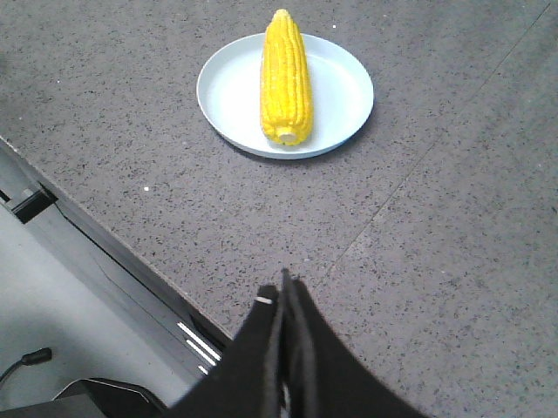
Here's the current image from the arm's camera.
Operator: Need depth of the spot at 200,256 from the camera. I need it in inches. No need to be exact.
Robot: Its depth is about 14 inches.
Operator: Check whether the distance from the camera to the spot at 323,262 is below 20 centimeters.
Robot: No
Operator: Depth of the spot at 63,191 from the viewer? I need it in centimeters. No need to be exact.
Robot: 39 centimeters from the camera.
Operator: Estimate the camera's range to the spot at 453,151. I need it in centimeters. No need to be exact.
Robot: Depth: 44 centimeters.
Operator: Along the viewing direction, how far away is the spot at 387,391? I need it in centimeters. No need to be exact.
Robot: Looks like 7 centimeters.
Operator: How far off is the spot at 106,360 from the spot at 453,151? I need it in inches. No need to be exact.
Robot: Estimated: 40 inches.
